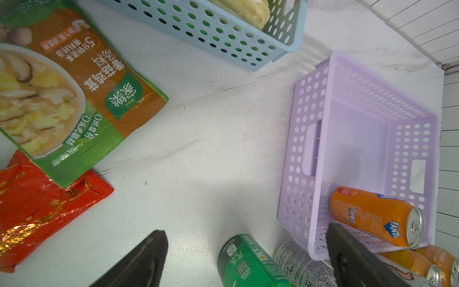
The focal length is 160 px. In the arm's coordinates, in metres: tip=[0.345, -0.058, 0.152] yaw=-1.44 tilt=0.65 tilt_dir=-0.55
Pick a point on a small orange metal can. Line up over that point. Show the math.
Small orange metal can: at (376, 213)
Where the gripper would land: (194, 186)
Gap right in the image: about 0.244 m
Gap up in the image: about -0.043 m
Image right, in the arm's axes = (cos(yaw), sin(yaw)) = (cos(-1.44), sin(-1.44)) = (0.130, -0.991)
Image up, in the arm's axes = (-sin(yaw), cos(yaw)) = (0.991, 0.130)
Move = gap right * image right + gap up * image up = 0.244 * (0.130, -0.991) + (-0.043) * (0.991, 0.130) = (-0.011, -0.247) m
New position = tip + move = (0.345, -0.058) + (-0.011, -0.247) = (0.334, -0.305) m
Distance to move = sqrt((-0.011)^2 + (-0.247)^2) = 0.247 m
Already lined up (within 0.02 m)? 0.247 >= 0.02, so no
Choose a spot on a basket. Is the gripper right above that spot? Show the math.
Basket: at (364, 134)
Where the gripper would land: (194, 186)
Gap right in the image: about 0.373 m
Gap up in the image: about 0.077 m
Image right, in the arm's axes = (cos(yaw), sin(yaw)) = (cos(-1.44), sin(-1.44)) = (0.130, -0.991)
Image up, in the arm's axes = (-sin(yaw), cos(yaw)) = (0.991, 0.130)
Move = gap right * image right + gap up * image up = 0.373 * (0.130, -0.991) + 0.077 * (0.991, 0.130) = (0.125, -0.360) m
New position = tip + move = (0.345, -0.058) + (0.125, -0.360) = (0.470, -0.418) m
Distance to move = sqrt(0.125^2 + (-0.360)^2) = 0.381 m
Lined up (within 0.02 m)? 0.381 >= 0.02, so no
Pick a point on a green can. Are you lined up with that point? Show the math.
Green can: at (246, 266)
Where the gripper would land: (194, 186)
Gap right in the image: about 0.046 m
Gap up in the image: about -0.077 m
Image right, in the arm's axes = (cos(yaw), sin(yaw)) = (cos(-1.44), sin(-1.44)) = (0.130, -0.991)
Image up, in the arm's axes = (-sin(yaw), cos(yaw)) = (0.991, 0.130)
Move = gap right * image right + gap up * image up = 0.046 * (0.130, -0.991) + (-0.077) * (0.991, 0.130) = (-0.070, -0.056) m
New position = tip + move = (0.345, -0.058) + (-0.070, -0.056) = (0.275, -0.114) m
Distance to move = sqrt((-0.070)^2 + (-0.056)^2) = 0.090 m
Lined up (within 0.02 m)? 0.090 >= 0.02, so no
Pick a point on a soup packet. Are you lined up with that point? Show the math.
Soup packet: at (77, 100)
Where the gripper would land: (194, 186)
Gap right in the image: about -0.114 m
Gap up in the image: about 0.093 m
Image right, in the arm's axes = (cos(yaw), sin(yaw)) = (cos(-1.44), sin(-1.44)) = (0.130, -0.991)
Image up, in the arm's axes = (-sin(yaw), cos(yaw)) = (0.991, 0.130)
Move = gap right * image right + gap up * image up = -0.114 * (0.130, -0.991) + 0.093 * (0.991, 0.130) = (0.077, 0.125) m
New position = tip + move = (0.345, -0.058) + (0.077, 0.125) = (0.422, 0.067) m
Distance to move = sqrt(0.077^2 + 0.125^2) = 0.147 m
Lined up (within 0.02 m)? 0.147 >= 0.02, so no
